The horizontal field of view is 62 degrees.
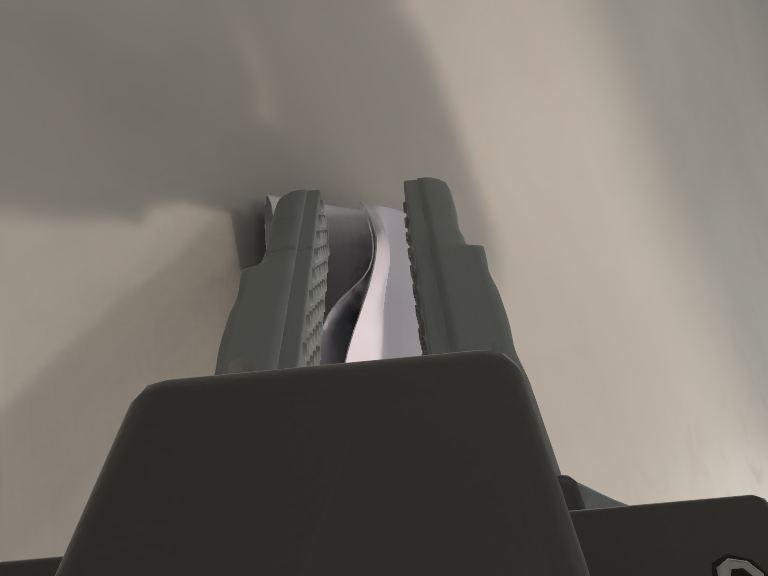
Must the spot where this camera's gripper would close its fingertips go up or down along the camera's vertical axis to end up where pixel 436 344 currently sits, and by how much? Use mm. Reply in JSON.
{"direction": "down", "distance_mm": 28}

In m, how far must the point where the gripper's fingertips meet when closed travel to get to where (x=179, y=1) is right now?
0.08

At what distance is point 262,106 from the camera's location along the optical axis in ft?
0.63

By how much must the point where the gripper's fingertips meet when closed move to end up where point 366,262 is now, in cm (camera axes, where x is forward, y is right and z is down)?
(2.5, 0.0, 1.2)

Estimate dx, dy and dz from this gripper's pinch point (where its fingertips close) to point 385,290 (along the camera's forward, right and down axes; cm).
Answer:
(0.9, 0.5, 2.0)

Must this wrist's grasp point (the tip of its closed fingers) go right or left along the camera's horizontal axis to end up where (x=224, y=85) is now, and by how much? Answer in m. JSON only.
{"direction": "left", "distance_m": 0.040}

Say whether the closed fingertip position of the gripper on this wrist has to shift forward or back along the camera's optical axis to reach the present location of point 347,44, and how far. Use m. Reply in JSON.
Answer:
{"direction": "forward", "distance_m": 0.062}

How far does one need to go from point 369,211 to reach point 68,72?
0.253 feet

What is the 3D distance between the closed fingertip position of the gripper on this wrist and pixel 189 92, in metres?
0.06

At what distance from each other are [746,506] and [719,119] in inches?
26.55

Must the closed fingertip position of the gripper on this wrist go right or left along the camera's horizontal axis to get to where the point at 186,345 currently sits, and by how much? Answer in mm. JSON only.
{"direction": "left", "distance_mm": 42}

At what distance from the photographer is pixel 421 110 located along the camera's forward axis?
0.830 feet

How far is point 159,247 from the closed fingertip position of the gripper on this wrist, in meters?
0.05

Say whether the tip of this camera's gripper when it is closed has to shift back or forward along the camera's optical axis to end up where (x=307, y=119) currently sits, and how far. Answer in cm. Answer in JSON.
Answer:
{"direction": "forward", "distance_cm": 3.7}

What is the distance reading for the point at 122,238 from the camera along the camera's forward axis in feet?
0.49

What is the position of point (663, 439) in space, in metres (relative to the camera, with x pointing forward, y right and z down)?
(0.336, 0.146, 0.079)

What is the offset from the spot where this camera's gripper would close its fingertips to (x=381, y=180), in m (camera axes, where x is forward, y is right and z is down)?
(0.055, 0.004, -0.018)

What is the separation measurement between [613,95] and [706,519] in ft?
1.35

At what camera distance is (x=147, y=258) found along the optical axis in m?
0.15

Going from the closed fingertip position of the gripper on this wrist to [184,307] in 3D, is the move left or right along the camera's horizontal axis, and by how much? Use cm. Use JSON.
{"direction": "left", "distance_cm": 4.3}
